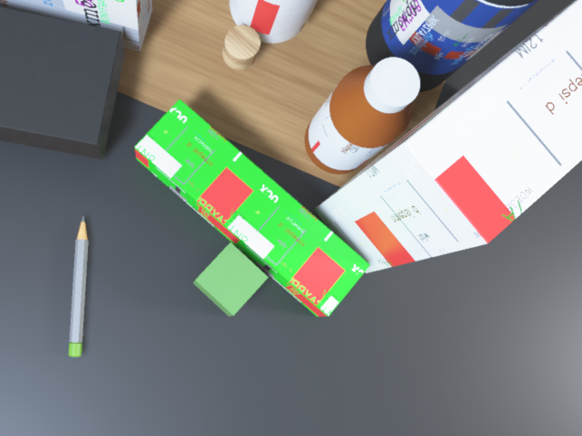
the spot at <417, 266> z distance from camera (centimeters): 52.8
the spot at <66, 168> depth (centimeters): 48.9
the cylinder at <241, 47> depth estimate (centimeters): 50.3
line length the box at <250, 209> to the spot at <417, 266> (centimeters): 14.5
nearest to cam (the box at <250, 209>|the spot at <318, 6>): box at <250, 209>
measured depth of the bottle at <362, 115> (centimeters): 42.1
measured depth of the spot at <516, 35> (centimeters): 57.5
